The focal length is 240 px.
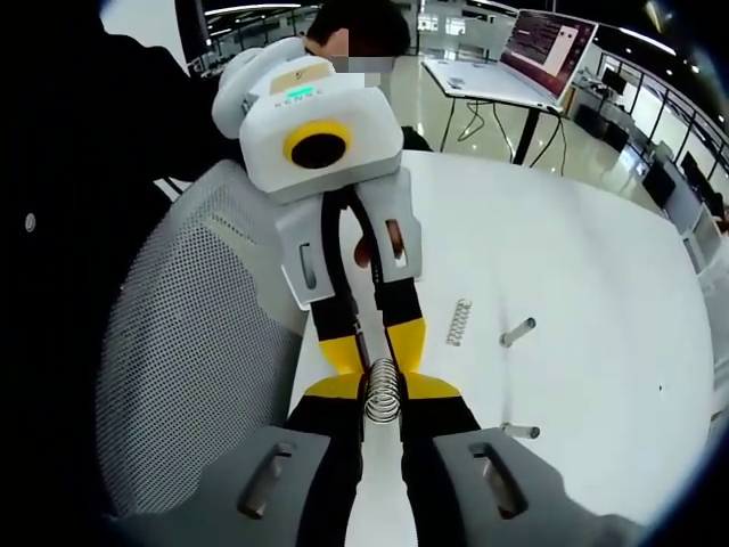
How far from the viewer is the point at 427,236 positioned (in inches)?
12.38

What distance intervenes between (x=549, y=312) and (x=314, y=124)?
31.3 centimetres

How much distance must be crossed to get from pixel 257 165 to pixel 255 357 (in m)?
0.199

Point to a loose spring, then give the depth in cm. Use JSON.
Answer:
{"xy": [458, 323], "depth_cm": 24.7}

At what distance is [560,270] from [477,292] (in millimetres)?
150

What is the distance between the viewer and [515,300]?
0.840ft

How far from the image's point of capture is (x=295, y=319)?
268 mm

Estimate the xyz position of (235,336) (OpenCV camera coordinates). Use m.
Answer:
(-0.133, 0.064, 0.198)

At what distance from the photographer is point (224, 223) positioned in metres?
0.191

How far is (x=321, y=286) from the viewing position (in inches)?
4.97

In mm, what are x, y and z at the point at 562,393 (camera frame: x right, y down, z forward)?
(215, 141, 185)

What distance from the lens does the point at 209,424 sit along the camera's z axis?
146mm

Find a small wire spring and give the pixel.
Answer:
(384, 391)

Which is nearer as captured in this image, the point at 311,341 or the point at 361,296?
the point at 311,341

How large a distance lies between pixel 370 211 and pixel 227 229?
0.151 m

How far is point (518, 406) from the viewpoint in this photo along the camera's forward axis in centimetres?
18.9

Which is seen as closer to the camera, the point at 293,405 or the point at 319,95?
the point at 319,95

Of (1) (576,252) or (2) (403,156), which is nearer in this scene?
(1) (576,252)

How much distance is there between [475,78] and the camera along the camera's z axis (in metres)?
0.358
